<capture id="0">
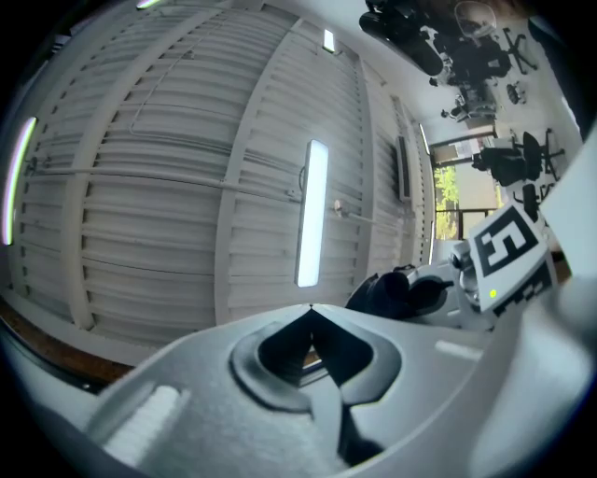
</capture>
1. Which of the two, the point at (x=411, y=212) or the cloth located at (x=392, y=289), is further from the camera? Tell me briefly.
The point at (x=411, y=212).
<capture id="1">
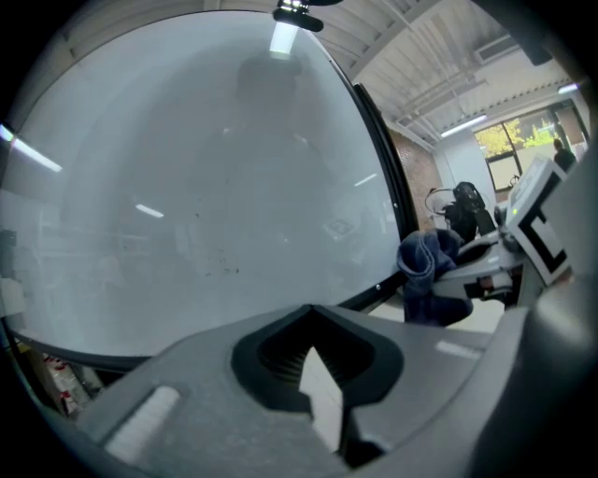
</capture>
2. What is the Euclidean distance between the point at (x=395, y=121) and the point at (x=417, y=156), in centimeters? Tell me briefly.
About 73.3 centimeters apart.
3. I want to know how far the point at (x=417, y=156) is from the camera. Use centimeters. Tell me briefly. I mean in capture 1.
Depth: 188.8 centimeters.
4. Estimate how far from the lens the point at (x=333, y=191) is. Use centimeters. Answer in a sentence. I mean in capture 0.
That's 146.8 centimeters.
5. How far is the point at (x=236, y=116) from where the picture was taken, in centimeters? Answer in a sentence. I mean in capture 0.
It's roughly 91.0 centimeters from the lens.
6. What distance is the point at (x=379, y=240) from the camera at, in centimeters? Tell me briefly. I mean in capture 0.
About 190.2 centimeters.
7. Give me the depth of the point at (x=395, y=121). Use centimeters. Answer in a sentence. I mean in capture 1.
The camera is 162.8 centimeters from the point at (x=395, y=121).
